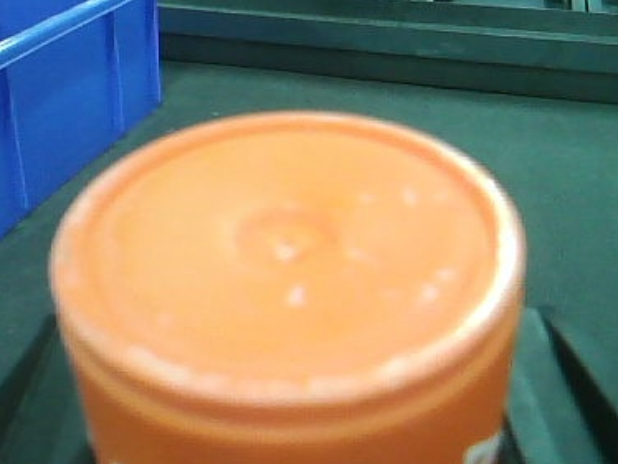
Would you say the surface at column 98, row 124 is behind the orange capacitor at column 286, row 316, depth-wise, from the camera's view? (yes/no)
yes

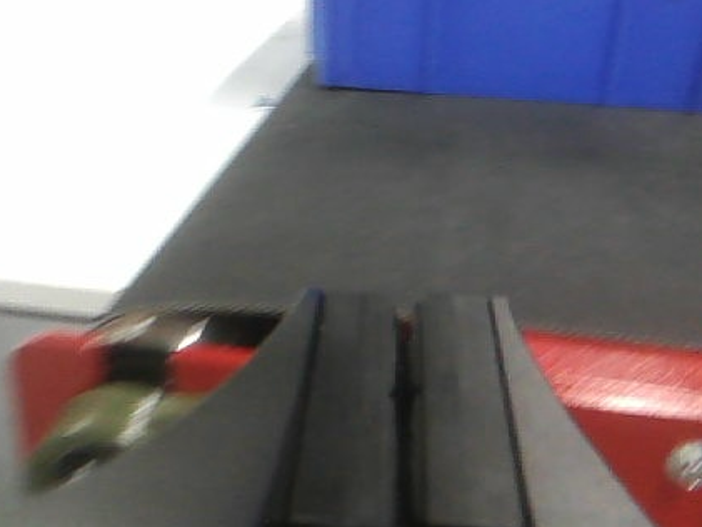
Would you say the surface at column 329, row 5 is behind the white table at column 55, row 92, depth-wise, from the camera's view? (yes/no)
no

